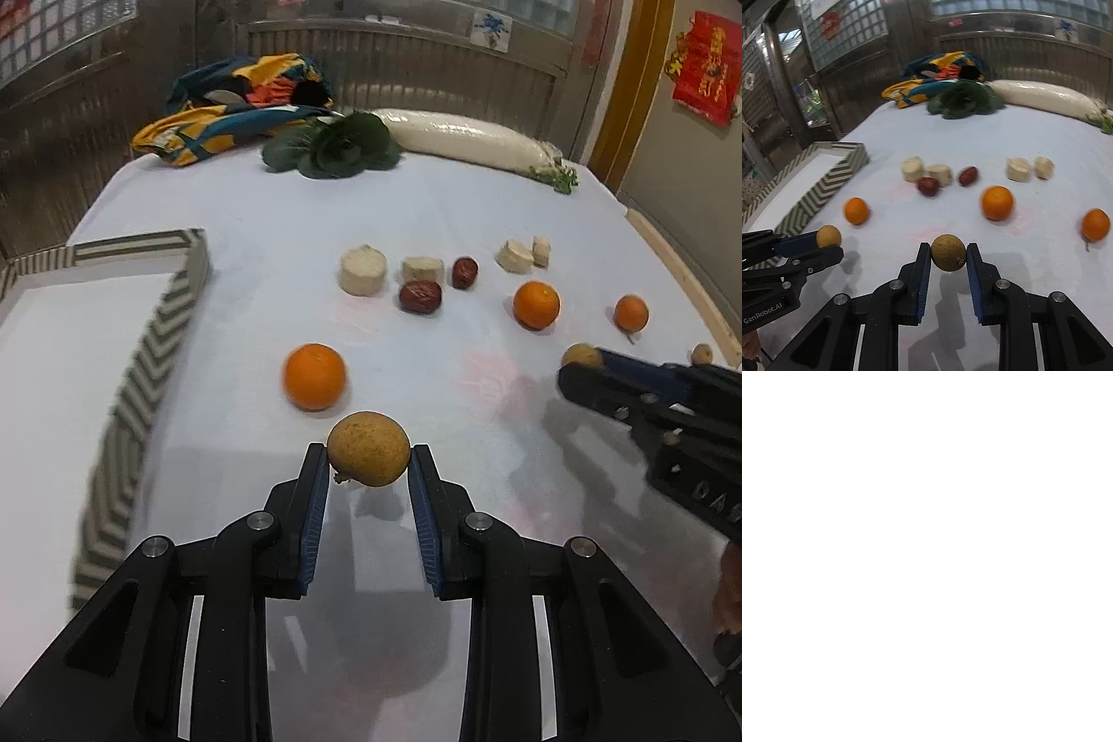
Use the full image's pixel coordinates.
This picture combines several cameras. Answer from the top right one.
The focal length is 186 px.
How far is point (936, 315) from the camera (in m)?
0.126
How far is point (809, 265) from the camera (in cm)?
10.8
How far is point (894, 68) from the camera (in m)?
0.619
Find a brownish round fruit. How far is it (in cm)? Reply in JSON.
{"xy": [948, 256], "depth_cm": 11.1}
